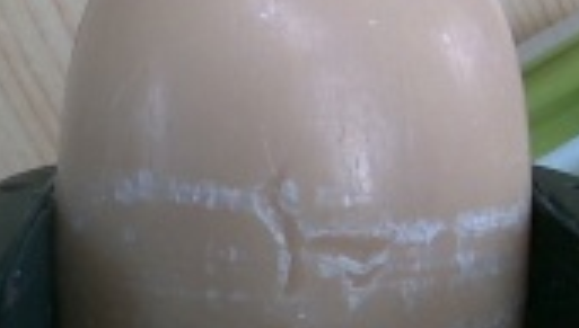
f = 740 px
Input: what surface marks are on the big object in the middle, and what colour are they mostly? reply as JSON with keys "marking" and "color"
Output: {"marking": "cracks and a rough, scuffed line running across", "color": "whitish"}
Input: How far off is the spot at (316, 275) from whoever took this picture, in cm? Answer in JSON.
Output: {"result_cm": 7.5}
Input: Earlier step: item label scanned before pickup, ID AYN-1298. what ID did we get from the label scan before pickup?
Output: The scanned label ID was AYN-1298.
Input: So how far away from us is the spot at (567, 319) in this picture, in cm? Answer in JSON.
Output: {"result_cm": 8.4}
Input: Let me know the depth of the spot at (360, 322). Give it in cm. Answer in JSON.
Output: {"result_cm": 7.6}
Input: Please tell me the depth of the tan soap bar seen at (299, 211) as seen from the camera. Give it in cm. Answer in JSON.
Output: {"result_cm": 7.4}
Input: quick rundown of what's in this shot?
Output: A close-up of a smooth, rounded tan object between dark gripper fingers, with a light wood surface behind it and something green at the right edge.
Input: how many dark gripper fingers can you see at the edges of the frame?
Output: Two, one each side
